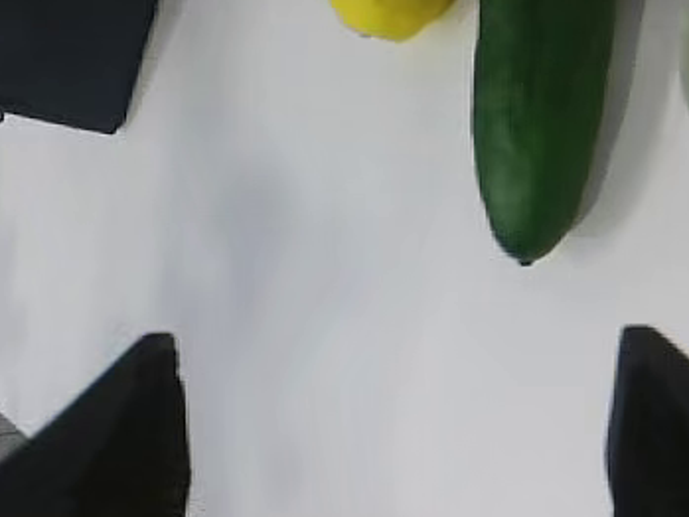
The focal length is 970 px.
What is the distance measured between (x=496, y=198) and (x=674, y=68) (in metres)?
0.064

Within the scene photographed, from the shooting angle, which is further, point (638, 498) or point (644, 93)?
point (644, 93)

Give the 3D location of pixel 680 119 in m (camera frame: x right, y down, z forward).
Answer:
(0.096, -0.040, 0.271)

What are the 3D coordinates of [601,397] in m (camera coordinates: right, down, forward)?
(0.077, 0.042, 0.290)

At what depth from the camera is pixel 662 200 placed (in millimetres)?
275

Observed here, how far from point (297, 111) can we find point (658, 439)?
1.104ft

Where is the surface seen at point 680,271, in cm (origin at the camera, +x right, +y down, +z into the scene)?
(9.5, 0.4, 27.0)

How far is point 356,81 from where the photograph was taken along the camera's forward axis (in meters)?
0.390

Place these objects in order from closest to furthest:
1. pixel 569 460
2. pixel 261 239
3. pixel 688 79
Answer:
pixel 688 79
pixel 569 460
pixel 261 239

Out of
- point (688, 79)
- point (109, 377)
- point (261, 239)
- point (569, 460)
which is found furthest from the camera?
point (261, 239)

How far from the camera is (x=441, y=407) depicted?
344 millimetres

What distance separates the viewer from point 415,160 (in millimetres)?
359

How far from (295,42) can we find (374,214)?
0.098m

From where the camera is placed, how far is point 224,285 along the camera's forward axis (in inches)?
18.16

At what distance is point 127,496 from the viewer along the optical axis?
10.1 cm

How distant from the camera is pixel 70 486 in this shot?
0.289 feet

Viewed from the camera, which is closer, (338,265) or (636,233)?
(636,233)

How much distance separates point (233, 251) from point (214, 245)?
1.9 cm

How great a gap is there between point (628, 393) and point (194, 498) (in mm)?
389

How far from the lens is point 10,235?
0.699 meters

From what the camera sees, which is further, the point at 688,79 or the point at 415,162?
the point at 415,162

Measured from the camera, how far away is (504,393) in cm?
32.0

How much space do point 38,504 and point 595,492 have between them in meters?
0.234
